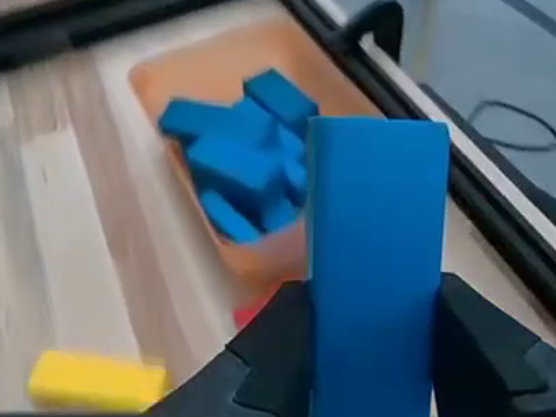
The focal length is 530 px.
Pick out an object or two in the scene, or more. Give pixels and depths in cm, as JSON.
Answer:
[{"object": "blue block", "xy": [377, 279], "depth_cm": 9.2}]

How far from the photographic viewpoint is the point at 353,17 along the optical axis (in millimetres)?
448

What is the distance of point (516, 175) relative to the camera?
14.30 inches

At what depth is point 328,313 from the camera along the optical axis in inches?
3.59

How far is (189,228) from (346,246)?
0.290 metres

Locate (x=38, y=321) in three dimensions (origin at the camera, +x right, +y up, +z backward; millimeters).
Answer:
(-149, -71, -336)

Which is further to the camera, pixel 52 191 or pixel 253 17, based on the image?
pixel 253 17

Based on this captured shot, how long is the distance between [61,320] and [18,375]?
39 mm

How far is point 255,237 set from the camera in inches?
13.31

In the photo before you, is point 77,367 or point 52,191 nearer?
point 77,367

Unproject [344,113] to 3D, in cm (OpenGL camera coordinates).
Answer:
(5.3, 7.4, -41.5)

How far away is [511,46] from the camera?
1783 millimetres

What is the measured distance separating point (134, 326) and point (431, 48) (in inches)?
67.89

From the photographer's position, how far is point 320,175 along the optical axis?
0.091 meters

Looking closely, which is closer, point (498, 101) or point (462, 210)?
point (462, 210)

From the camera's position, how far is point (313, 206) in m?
0.093

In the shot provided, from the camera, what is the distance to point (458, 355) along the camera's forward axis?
7.2 cm

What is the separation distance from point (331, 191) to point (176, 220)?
29.7cm
